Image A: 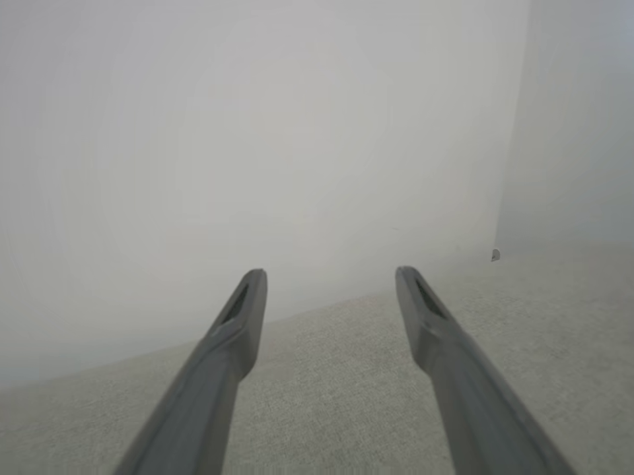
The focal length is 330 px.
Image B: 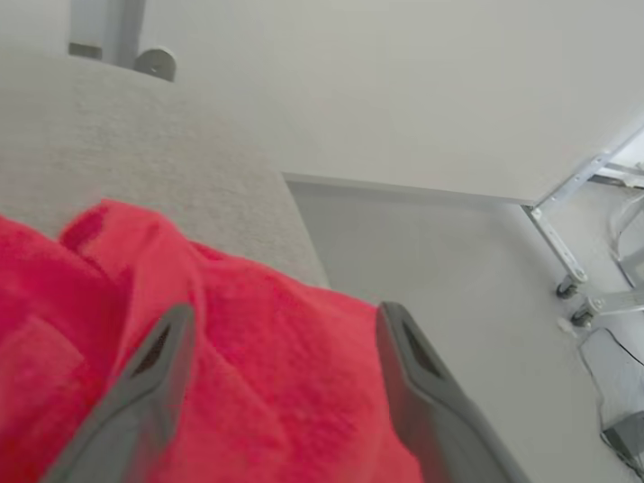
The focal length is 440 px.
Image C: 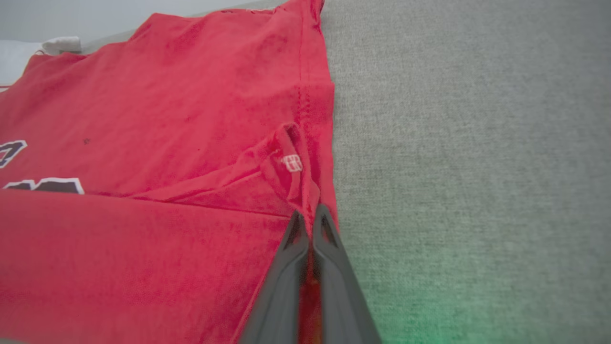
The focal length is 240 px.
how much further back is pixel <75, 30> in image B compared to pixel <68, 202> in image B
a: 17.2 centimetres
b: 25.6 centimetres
a
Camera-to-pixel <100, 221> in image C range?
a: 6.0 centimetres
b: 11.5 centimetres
b
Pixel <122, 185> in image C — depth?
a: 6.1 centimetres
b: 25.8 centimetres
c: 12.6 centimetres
c
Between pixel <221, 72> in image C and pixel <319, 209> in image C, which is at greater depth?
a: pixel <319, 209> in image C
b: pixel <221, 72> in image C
b
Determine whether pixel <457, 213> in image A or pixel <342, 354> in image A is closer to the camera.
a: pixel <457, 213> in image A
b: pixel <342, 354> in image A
b
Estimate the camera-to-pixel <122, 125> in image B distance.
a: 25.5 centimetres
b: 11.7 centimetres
a
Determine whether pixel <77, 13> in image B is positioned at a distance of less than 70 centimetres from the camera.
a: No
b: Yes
b
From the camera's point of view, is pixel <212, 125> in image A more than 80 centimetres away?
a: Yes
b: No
b
